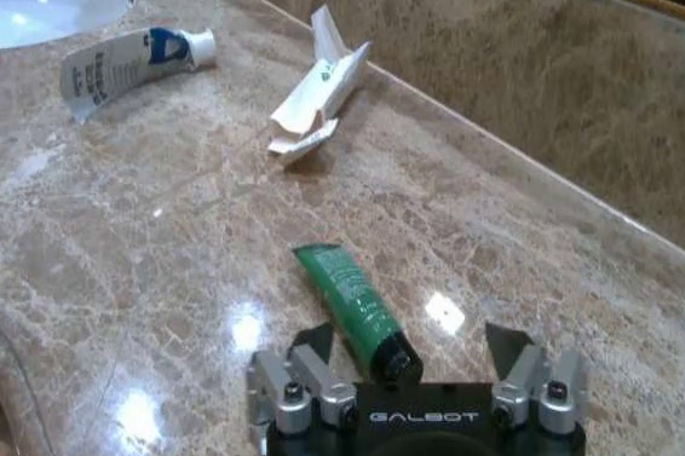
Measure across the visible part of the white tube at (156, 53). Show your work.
Actual size: about 14.7 cm
Endpoints: (61, 92), (211, 31)
Size in pixels = sqrt((211 - 61)^2 + (92 - 31)^2) = 162 px
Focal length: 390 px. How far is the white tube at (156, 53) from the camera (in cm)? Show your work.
Distance from the camera = focal length * actual size / size in pixels = 390 * 14.7 / 162 = 35.4 cm
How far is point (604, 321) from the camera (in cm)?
26.3
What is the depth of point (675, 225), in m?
0.316
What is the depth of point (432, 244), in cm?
29.3
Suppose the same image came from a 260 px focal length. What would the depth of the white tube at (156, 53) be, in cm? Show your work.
Distance from the camera = focal length * actual size / size in pixels = 260 * 14.7 / 162 = 23.6 cm
